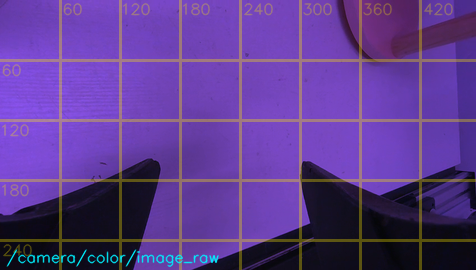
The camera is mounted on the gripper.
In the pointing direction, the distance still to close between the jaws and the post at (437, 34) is 231 mm.
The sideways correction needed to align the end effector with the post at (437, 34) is 270 mm to the right.
